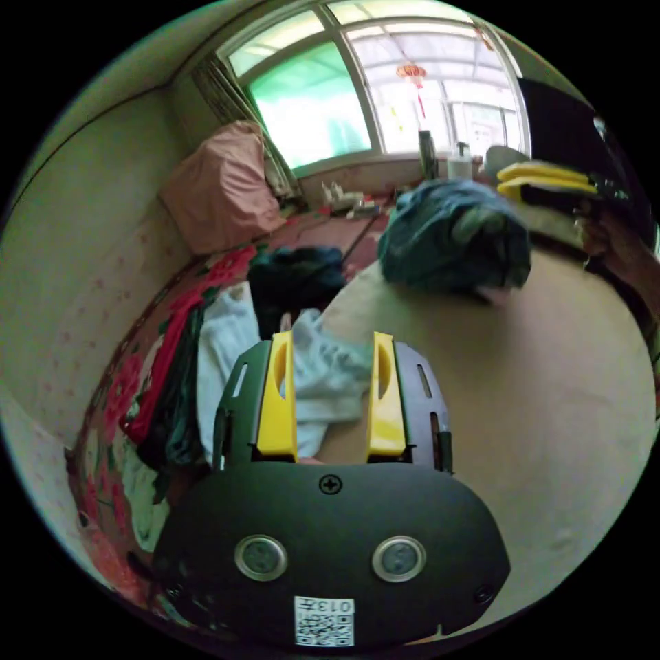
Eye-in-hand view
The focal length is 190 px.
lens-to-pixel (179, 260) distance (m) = 1.475
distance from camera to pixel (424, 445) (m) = 0.060
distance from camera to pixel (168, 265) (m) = 1.402
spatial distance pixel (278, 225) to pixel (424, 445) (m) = 1.398
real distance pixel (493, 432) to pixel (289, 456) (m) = 0.269
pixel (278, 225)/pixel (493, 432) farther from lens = pixel (278, 225)
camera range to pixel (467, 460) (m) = 0.172
